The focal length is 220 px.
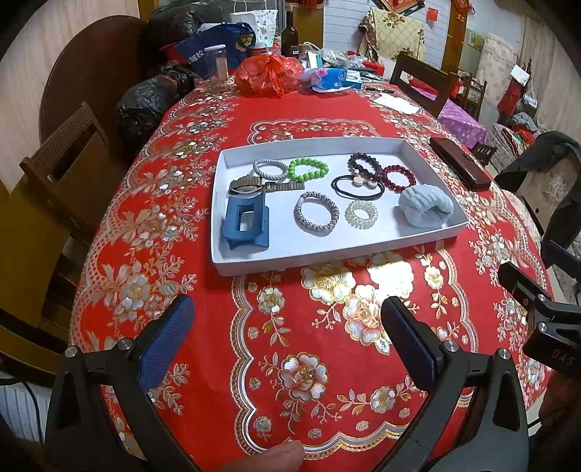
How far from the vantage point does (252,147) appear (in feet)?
1.100

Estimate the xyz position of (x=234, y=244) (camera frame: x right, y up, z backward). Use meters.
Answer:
(-0.061, -0.007, -0.254)

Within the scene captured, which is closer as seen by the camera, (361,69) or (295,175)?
(295,175)

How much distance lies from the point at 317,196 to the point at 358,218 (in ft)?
0.201

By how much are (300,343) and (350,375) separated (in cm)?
5.9

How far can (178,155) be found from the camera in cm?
39.3

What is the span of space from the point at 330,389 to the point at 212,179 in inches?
12.96

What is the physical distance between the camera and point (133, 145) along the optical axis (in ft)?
2.128

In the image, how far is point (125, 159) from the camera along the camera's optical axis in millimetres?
695

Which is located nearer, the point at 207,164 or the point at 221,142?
the point at 207,164

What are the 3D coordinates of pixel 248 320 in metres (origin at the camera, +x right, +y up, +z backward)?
(-0.039, -0.083, -0.212)

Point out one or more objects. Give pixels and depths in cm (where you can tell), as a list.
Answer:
- clear coil hair tie [361,214]
- bright green beaded bracelet [308,170]
- silver-white beaded bracelet [269,169]
- dark brown beaded bracelet [364,164]
- pale blue fluffy wristband [426,206]: 23.8 cm
- red plastic bag [268,74]: 52.7 cm

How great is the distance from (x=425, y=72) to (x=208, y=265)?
3.302 feet

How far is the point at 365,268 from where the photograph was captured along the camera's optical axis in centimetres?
24.2

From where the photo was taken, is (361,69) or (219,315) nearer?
(219,315)

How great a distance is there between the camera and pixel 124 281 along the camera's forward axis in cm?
23.5

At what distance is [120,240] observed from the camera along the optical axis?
27.3 cm

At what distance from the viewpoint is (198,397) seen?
0.536 feet
